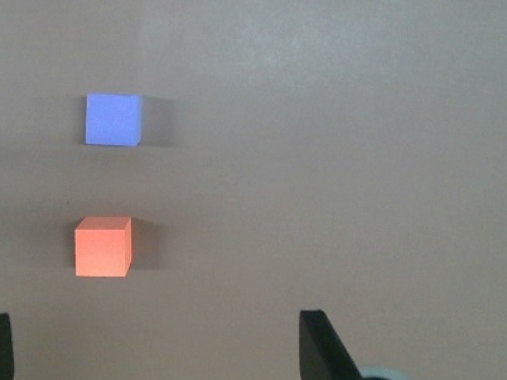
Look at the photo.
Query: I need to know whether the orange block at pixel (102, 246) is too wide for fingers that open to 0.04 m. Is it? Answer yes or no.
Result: yes
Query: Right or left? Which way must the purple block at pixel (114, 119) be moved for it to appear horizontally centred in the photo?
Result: right
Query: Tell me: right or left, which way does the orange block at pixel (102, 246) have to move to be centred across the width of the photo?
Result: right
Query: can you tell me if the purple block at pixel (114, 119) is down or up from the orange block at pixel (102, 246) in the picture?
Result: up
